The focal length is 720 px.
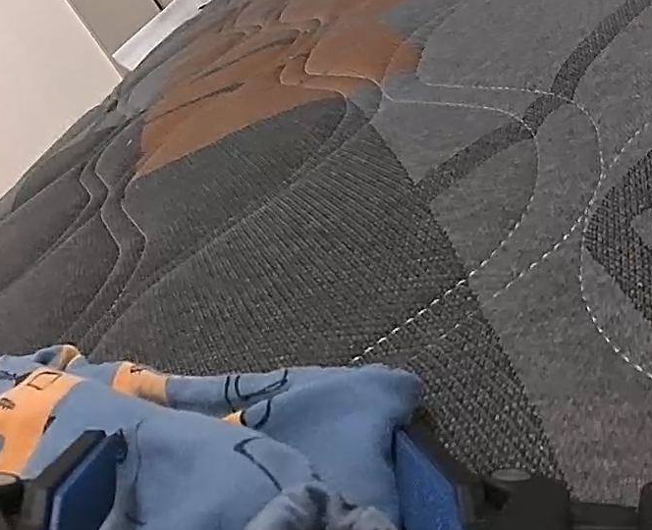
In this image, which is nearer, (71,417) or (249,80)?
(71,417)

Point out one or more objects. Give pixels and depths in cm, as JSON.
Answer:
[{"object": "pants", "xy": [202, 475], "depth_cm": 12.0}]

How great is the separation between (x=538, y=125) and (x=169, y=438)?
0.684 feet

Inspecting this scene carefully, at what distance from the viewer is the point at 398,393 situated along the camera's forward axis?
14.2cm

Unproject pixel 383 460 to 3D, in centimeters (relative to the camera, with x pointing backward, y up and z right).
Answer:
(-12.7, -3.5, 1.1)

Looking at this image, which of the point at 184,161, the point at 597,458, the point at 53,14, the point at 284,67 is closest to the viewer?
the point at 597,458

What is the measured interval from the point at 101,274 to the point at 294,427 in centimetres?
31.5

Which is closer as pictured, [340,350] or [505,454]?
[505,454]

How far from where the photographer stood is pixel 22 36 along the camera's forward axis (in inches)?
73.93

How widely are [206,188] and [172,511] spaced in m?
0.34

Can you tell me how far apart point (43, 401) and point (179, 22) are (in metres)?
1.28

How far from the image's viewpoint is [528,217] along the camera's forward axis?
9.34 inches

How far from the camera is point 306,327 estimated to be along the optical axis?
255mm

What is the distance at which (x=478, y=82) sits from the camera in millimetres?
349

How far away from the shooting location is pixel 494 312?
0.21 metres

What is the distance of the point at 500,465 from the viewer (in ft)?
0.52

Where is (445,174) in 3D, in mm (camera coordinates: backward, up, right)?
(-289, 36, 48)

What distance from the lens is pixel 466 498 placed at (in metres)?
0.09
